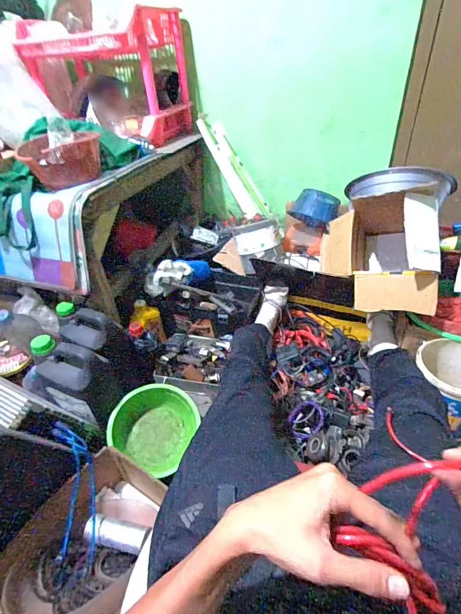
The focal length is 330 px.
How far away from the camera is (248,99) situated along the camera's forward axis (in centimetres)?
121.9

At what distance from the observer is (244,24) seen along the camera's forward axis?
1.096 meters

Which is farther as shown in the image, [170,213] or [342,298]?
[170,213]

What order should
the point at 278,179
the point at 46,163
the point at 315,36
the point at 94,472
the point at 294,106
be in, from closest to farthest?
the point at 94,472, the point at 46,163, the point at 315,36, the point at 294,106, the point at 278,179

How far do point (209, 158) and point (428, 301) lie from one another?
37.06 inches

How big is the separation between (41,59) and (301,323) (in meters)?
1.190

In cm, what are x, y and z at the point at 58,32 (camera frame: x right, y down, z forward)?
(-50.6, -80.7, 98.4)

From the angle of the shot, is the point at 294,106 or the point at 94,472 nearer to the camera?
the point at 94,472

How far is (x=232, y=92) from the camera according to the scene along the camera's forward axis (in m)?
1.211

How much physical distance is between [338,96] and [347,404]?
38.88 inches

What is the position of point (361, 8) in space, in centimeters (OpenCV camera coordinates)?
(38.4, -87.7, 98.4)

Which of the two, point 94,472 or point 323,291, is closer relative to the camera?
point 94,472

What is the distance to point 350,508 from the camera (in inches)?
10.39

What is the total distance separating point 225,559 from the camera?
0.277 metres

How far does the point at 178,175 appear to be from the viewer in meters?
1.232

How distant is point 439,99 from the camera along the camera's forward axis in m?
1.060

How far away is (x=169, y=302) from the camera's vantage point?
1.089 metres

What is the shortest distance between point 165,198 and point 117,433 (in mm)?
803

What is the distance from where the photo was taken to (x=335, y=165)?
1206mm

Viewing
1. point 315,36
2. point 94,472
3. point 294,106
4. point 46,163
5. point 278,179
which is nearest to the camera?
point 94,472

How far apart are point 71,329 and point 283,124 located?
39.94 inches

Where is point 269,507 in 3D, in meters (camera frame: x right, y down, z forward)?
(0.032, 0.167, 0.280)

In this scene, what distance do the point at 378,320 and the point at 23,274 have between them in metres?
1.002
